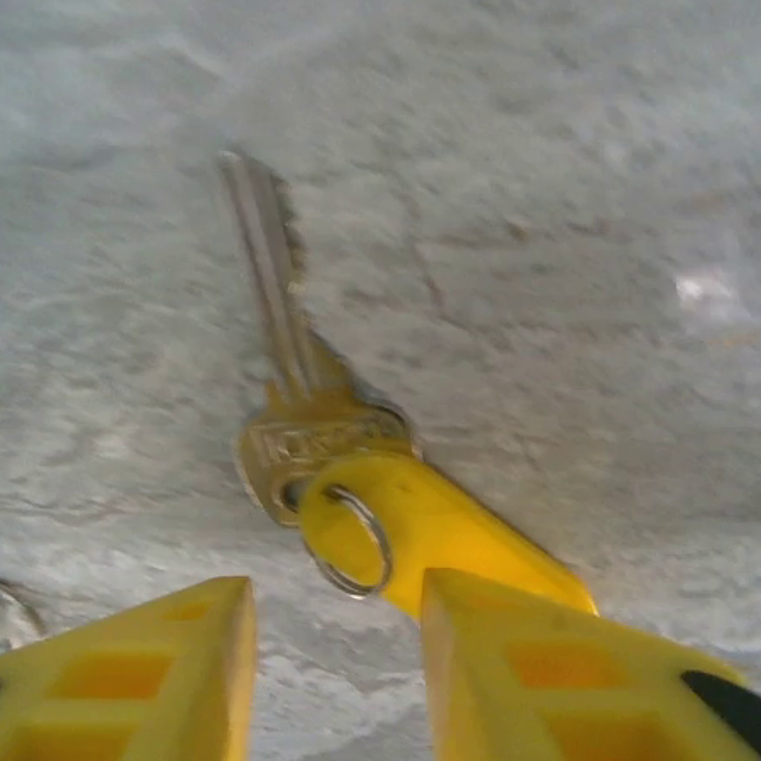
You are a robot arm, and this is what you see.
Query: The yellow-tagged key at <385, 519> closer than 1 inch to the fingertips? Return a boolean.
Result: True
